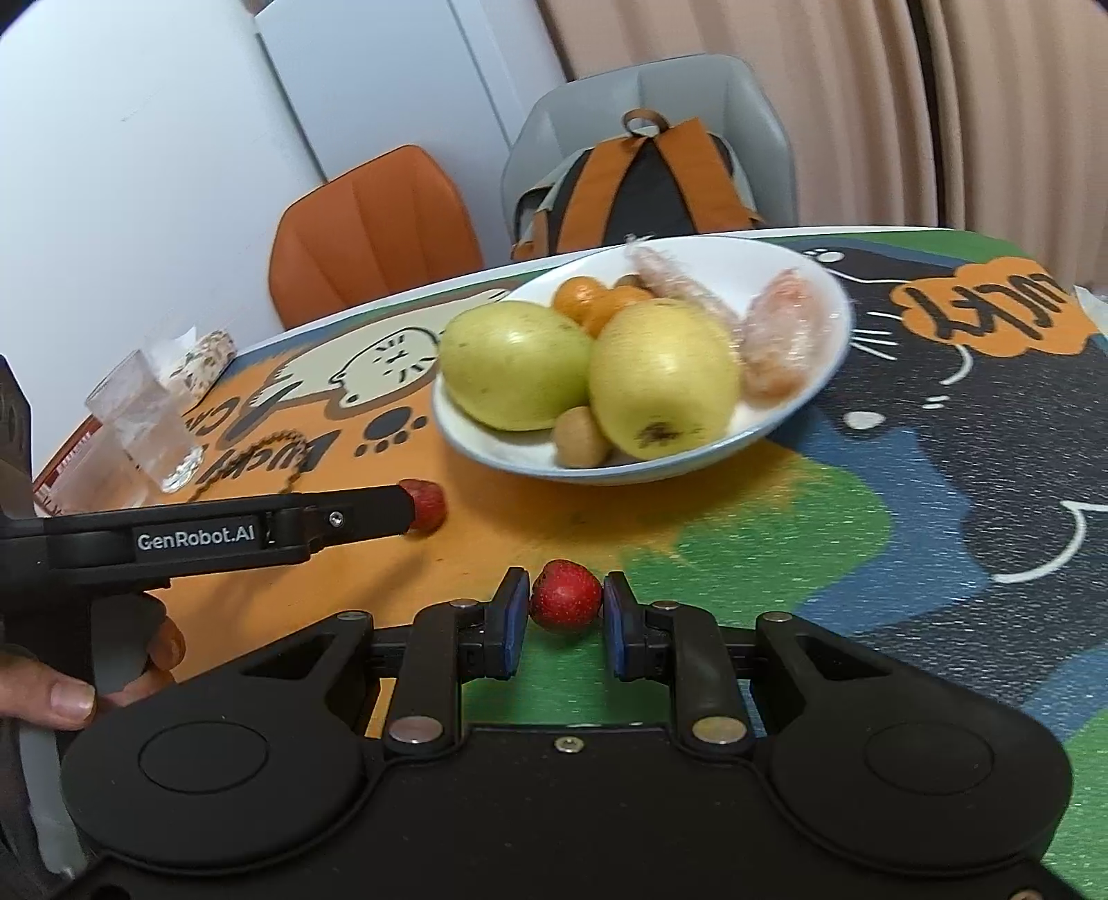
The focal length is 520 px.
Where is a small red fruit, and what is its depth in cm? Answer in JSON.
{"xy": [565, 594], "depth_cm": 13.3}
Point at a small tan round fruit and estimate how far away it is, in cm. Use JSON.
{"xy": [580, 437], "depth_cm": 20.9}
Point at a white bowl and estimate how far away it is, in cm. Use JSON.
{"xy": [836, 324], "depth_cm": 19.4}
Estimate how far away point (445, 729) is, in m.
0.057
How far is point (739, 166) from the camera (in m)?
0.588
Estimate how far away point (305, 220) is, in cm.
97.2
